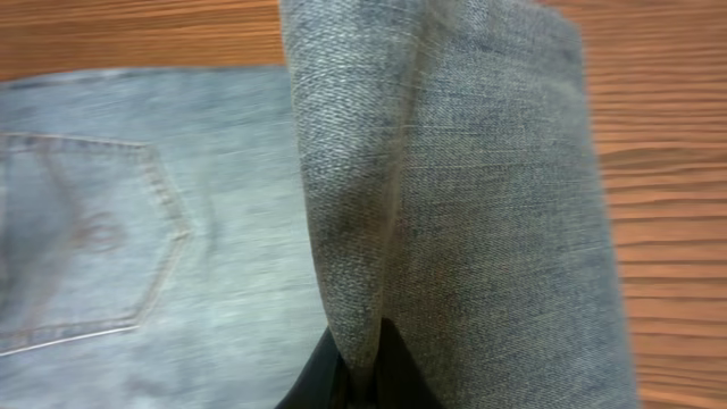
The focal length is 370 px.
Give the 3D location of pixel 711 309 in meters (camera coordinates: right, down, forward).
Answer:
(0.173, 0.053, 0.180)

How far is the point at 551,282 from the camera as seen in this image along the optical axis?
0.598 feet

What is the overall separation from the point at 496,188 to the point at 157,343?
0.22m

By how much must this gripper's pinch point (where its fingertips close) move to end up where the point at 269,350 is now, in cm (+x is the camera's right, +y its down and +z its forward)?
(-5.3, 5.2, 12.1)

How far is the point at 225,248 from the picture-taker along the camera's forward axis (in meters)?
0.23

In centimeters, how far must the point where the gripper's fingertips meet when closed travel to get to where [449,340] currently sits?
9.8

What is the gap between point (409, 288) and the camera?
17.9 centimetres

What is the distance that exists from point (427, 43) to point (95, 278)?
0.823 ft

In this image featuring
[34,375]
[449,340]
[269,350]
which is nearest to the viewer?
[449,340]

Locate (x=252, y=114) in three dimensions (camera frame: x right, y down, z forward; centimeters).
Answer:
(-6.8, -5.7, 23.5)

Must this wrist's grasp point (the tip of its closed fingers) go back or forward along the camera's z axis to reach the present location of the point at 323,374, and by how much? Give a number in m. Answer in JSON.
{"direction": "back", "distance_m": 0.031}

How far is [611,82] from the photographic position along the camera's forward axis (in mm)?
200

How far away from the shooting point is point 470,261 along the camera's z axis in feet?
0.59

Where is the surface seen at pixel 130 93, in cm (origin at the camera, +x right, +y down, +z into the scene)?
(-15.9, -7.6, 25.3)

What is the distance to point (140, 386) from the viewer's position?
226mm

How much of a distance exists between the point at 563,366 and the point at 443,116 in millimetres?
135

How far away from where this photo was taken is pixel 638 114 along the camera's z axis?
195 millimetres

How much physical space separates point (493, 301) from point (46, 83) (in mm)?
334

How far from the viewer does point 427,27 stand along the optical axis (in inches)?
7.22

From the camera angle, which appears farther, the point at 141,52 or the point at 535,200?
the point at 141,52

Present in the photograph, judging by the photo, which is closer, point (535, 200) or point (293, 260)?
point (535, 200)

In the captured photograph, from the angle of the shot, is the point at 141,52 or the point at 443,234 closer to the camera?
the point at 443,234

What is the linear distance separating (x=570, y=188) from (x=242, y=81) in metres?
0.20

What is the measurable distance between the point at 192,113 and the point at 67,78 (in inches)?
4.21

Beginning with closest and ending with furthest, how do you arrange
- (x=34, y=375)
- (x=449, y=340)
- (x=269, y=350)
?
(x=449, y=340) → (x=269, y=350) → (x=34, y=375)

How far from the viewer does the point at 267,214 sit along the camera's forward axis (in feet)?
0.74

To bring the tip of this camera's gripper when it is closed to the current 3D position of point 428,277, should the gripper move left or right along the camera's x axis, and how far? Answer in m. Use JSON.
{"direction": "right", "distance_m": 0.034}
